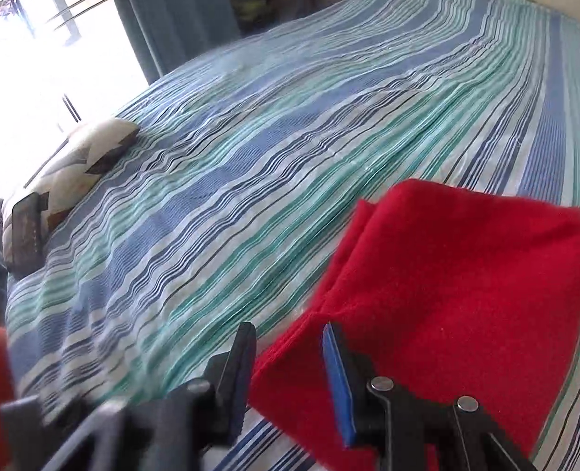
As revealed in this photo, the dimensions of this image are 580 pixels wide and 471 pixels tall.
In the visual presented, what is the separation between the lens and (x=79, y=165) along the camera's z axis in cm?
40.7

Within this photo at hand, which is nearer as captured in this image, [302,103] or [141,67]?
[302,103]

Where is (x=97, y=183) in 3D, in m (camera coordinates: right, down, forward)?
(-0.324, -0.094, 0.405)

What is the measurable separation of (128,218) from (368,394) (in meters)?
0.324

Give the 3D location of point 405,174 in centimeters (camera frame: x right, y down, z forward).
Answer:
(10.6, -5.7, 24.8)

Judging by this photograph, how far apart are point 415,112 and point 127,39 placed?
72.36 inches

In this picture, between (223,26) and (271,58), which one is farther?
(223,26)

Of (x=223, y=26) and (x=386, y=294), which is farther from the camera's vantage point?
(x=223, y=26)

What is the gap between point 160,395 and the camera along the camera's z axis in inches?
6.55

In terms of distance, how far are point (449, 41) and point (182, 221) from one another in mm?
843

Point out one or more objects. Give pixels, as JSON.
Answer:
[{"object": "dark phone-like slab", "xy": [28, 234]}]

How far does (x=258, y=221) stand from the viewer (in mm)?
248

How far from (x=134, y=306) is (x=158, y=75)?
171.8 cm

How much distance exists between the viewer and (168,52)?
4.328 feet

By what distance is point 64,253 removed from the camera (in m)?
0.304

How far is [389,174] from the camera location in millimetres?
253

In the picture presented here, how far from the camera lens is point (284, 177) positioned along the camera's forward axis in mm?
279

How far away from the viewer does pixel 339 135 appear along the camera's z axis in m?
0.309
